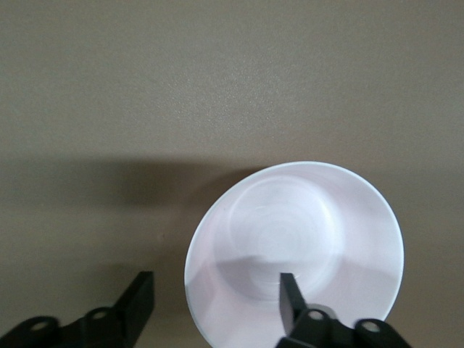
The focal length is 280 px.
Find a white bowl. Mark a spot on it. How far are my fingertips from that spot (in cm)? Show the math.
Where the fingertips would meet: pixel (216, 283), depth ≈ 16.4 cm
White bowl: pixel (312, 220), depth ≈ 18.7 cm
Ahead = object depth − fingertip depth = 18.7 − 16.4 = 2.3 cm
Right of the fingertips ≈ 6.2 cm
Down from the fingertips ≈ -3.3 cm
Straight-line distance = √(ahead² + right² + down²) = √(2.3² + 6.2² + (-3.3)²) = 7.4 cm
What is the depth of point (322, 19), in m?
0.169
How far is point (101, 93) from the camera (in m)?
0.161
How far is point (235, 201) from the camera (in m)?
0.179
